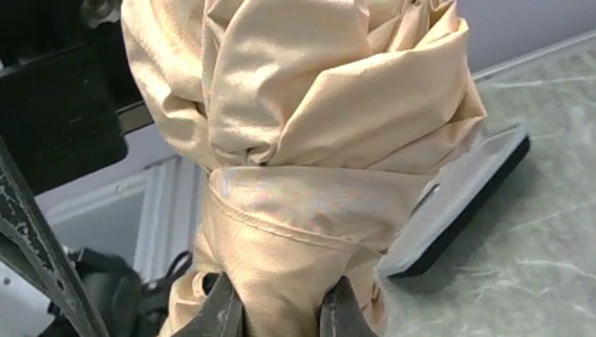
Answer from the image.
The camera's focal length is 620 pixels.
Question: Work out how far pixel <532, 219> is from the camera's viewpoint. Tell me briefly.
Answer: The camera is separated from pixel <532, 219> by 21.0 in.

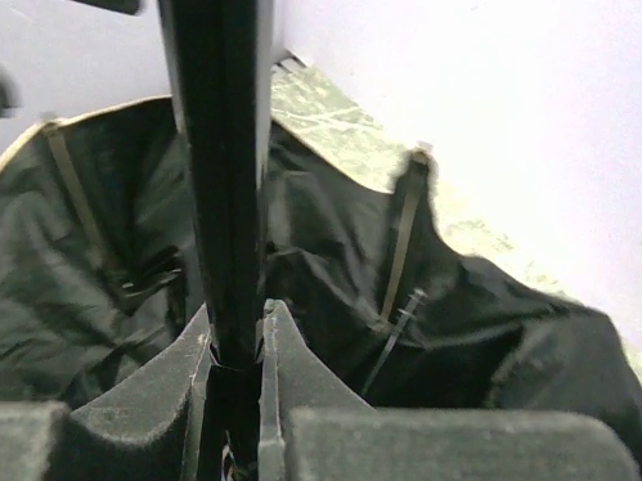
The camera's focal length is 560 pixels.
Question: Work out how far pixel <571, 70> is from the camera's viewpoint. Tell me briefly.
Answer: The camera is separated from pixel <571, 70> by 20.8 in.

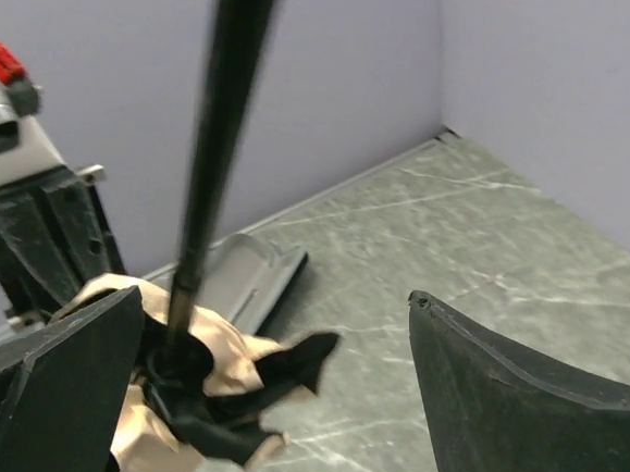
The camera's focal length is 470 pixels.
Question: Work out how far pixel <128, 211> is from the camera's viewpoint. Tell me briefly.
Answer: The camera is separated from pixel <128, 211> by 29.1 in.

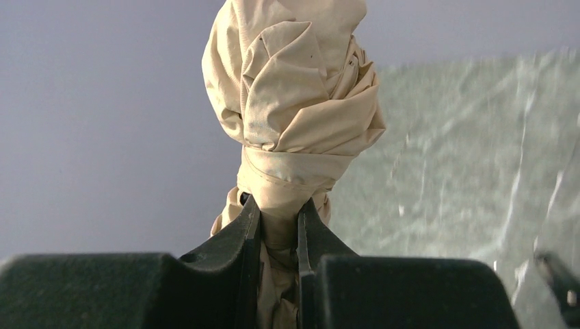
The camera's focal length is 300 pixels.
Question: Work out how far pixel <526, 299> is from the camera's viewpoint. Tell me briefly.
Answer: The camera is separated from pixel <526, 299> by 13.0 in.

